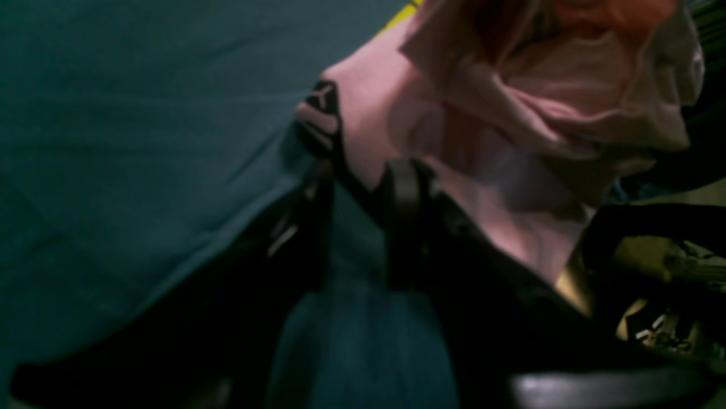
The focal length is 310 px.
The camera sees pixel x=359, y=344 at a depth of 6.1 in.
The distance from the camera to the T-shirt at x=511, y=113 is 5.4 in.
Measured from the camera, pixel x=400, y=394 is 6.3 in away.
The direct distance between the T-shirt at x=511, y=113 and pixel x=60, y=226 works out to 7.5 in.
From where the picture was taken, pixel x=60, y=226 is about 4.6 in away.
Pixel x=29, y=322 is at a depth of 4.4 in.
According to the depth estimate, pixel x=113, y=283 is 4.8 in from the camera.
